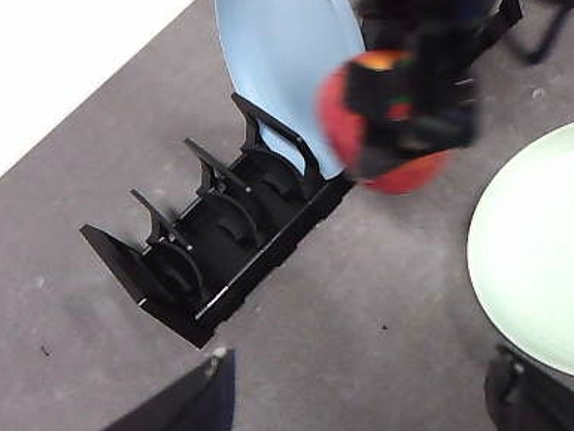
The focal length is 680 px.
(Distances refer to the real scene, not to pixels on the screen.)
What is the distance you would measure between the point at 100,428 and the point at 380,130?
1.172 ft

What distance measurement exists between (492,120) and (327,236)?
168 millimetres

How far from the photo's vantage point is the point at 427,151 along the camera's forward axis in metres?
0.358

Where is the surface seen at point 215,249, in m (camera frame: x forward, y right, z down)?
(0.596, -0.061, 0.030)

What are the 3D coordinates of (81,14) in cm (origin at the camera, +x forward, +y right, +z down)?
(81.3, -23.2, -22.9)

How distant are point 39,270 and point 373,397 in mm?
399

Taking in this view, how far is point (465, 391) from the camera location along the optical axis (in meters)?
0.433

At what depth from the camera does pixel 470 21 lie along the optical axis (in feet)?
1.079

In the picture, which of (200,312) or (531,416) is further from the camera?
(200,312)

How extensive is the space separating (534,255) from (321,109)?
18.4cm

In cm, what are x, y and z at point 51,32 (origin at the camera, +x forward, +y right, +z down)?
(80.4, -26.1, -20.5)

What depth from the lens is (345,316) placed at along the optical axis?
51.0cm

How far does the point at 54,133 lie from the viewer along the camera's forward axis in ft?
2.767

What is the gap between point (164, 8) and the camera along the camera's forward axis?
2.846 feet

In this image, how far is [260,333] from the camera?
21.18 inches

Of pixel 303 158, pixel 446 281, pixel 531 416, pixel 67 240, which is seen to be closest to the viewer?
pixel 531 416

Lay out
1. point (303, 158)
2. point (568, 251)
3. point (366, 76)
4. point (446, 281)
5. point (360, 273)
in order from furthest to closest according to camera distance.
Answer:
point (303, 158) > point (360, 273) > point (446, 281) > point (568, 251) > point (366, 76)

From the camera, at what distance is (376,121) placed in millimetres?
353

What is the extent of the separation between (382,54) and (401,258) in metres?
0.203

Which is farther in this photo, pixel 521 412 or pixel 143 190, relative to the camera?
pixel 143 190

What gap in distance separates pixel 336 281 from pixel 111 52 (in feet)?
1.565

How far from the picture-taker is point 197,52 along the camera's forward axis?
80.3 centimetres

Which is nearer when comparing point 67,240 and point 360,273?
point 360,273
